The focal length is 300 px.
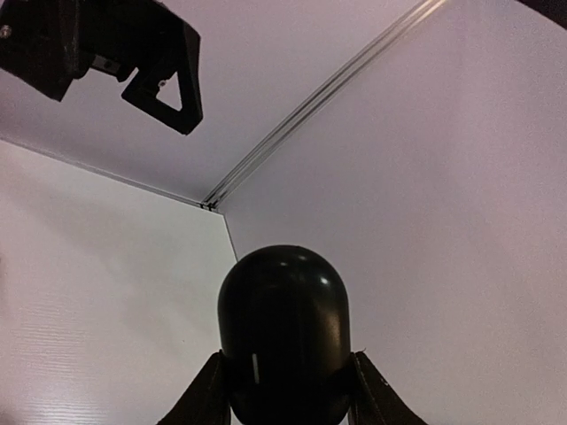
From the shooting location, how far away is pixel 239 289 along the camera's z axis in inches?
3.07

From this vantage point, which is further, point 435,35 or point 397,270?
point 435,35

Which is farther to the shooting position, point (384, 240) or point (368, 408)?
point (384, 240)

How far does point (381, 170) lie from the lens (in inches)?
22.24

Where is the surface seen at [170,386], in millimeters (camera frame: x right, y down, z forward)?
(-184, 281, 407)

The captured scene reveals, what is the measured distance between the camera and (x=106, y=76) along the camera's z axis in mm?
470

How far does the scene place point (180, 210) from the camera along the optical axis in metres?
0.708

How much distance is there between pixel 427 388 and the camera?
0.406 metres

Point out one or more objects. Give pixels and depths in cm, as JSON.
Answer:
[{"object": "black case", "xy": [283, 328], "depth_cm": 7.4}]

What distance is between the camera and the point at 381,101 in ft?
1.963

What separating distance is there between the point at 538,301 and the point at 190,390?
498 mm

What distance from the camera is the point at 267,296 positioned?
0.076m

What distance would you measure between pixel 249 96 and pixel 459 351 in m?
0.652

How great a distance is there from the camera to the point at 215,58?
54.0cm

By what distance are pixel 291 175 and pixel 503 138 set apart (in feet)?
1.527

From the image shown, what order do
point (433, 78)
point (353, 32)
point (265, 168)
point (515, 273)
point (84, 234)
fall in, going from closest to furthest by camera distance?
point (515, 273) < point (84, 234) < point (433, 78) < point (353, 32) < point (265, 168)

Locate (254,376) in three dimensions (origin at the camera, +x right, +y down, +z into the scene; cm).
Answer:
(-0.8, 4.5, 7.3)

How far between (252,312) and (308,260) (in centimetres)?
2.1
